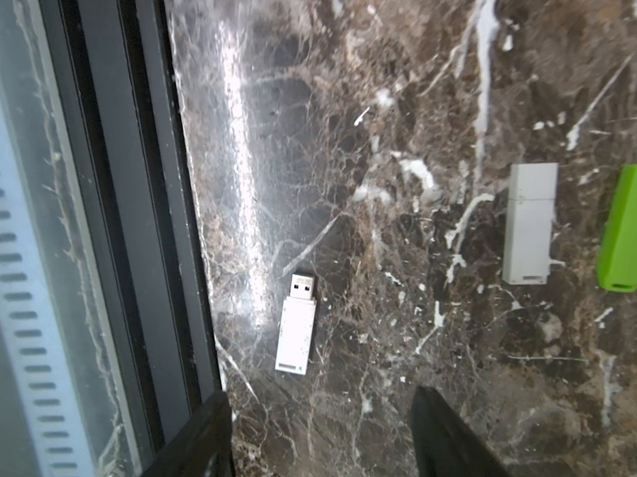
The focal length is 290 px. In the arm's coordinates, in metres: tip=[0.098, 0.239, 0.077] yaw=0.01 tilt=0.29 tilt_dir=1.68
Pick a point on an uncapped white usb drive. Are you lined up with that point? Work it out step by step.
Uncapped white usb drive: at (296, 325)
Going straight down, the gripper lands at: (329, 311)
Offset right in the picture: about -0.018 m
Offset up in the picture: about -0.005 m
Picture right, in the arm's axes = (cos(yaw), sin(yaw)) = (cos(0.01), sin(0.01)) = (1.000, 0.010)
Picture up, in the arm's axes = (-sin(yaw), cos(yaw)) = (-0.010, 1.000)
Move = offset right * picture right + offset up * picture up = -0.018 * (1.000, 0.010) + (-0.005) * (-0.010, 1.000) = (-0.018, -0.005) m
Goal = tip + move = (0.098, 0.239) + (-0.018, -0.005) = (0.080, 0.234) m
Distance to move = sqrt((-0.018)^2 + (-0.005)^2) = 0.019 m
Lined up (within 0.02 m)? 0.019 < 0.02, so yes
